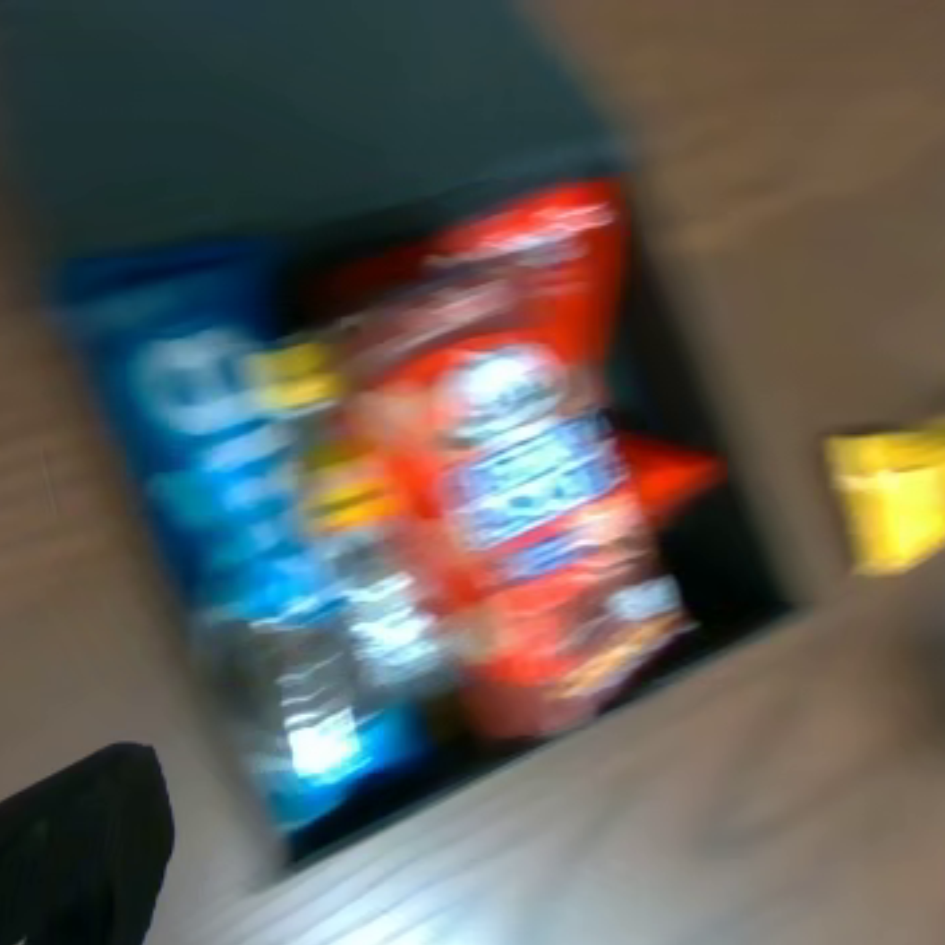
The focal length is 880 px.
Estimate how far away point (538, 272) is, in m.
0.31
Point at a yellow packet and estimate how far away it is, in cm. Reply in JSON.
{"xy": [927, 481], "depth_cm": 40.2}
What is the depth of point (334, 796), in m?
0.26
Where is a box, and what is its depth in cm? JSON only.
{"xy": [326, 124], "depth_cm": 28.9}
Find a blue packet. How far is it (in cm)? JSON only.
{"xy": [159, 307], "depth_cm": 25.0}
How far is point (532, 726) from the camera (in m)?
0.28
